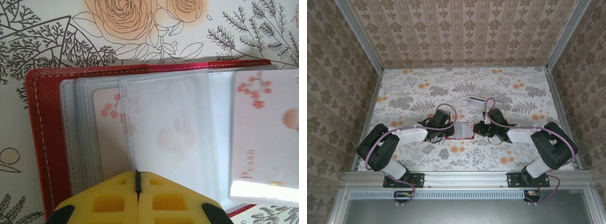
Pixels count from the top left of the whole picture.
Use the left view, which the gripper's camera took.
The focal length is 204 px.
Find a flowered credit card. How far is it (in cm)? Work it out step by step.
Pixel: (265, 133)
Opposite edges: (264, 70), (264, 203)
Size in pixels = 203 - 70 = 133 px
True size: about 7.9 cm
Distance from the camera = focal length * true size / size in pixels = 204 * 7.9 / 133 = 12.1 cm
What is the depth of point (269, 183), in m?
0.116
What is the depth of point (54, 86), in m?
0.085
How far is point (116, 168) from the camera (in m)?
0.090
